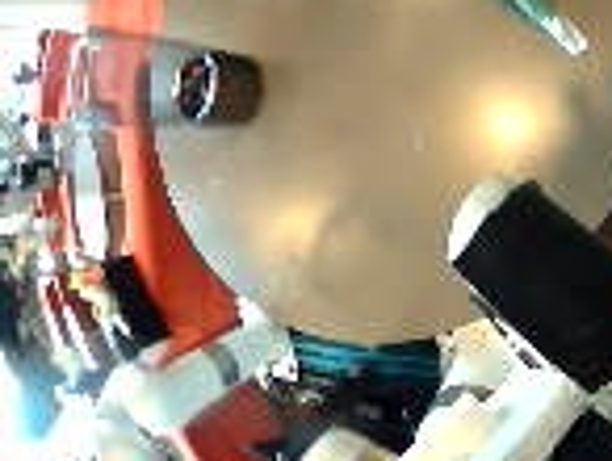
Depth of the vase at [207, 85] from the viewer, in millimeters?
440 mm
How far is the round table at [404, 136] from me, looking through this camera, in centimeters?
34.1 cm
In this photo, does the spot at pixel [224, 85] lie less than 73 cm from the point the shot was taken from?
Yep
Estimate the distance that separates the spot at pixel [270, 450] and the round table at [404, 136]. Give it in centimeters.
58.0 cm
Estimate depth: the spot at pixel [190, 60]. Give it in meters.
0.397 m
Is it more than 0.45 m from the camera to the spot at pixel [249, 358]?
Yep
